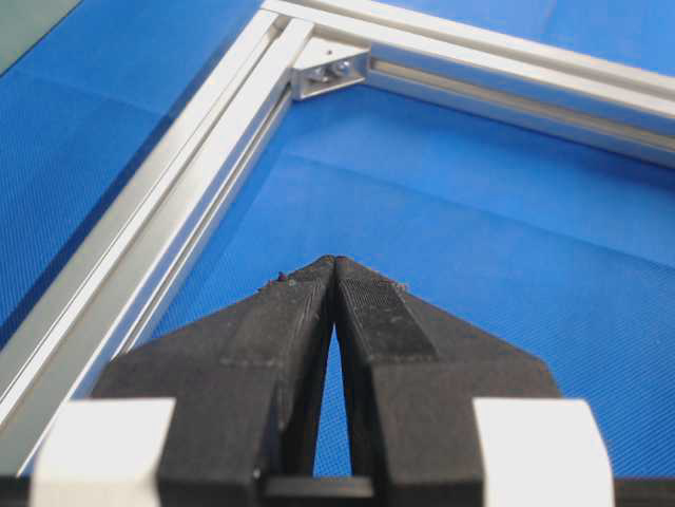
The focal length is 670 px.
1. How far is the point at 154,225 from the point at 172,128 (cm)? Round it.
~5 cm.
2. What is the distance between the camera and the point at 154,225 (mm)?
~250 mm.
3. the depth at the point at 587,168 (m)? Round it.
~0.32 m.
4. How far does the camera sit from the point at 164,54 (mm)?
~358 mm.
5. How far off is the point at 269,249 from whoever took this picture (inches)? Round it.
~11 in.
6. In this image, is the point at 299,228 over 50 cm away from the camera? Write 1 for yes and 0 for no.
0
